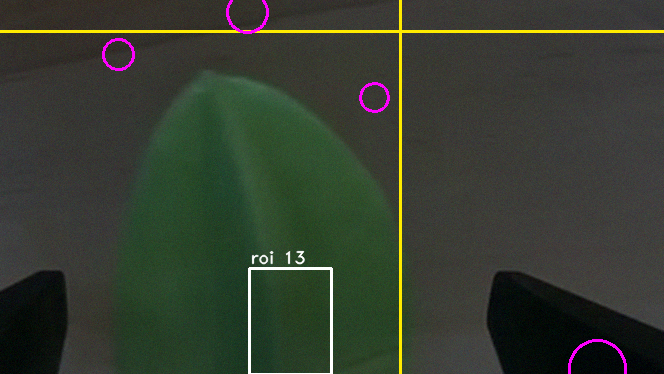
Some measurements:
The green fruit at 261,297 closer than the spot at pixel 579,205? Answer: yes
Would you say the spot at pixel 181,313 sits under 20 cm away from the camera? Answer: yes
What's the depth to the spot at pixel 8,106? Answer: 10.5 cm
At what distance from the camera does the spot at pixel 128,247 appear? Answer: 9.8 cm
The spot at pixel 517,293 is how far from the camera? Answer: 10.5 cm
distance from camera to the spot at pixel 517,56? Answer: 11.2 cm
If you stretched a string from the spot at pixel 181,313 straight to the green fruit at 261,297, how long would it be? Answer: 1.4 cm
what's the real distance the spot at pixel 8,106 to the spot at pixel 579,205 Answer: 10.8 cm
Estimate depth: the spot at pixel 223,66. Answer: 10.6 cm
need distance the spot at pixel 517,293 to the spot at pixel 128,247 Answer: 6.1 cm
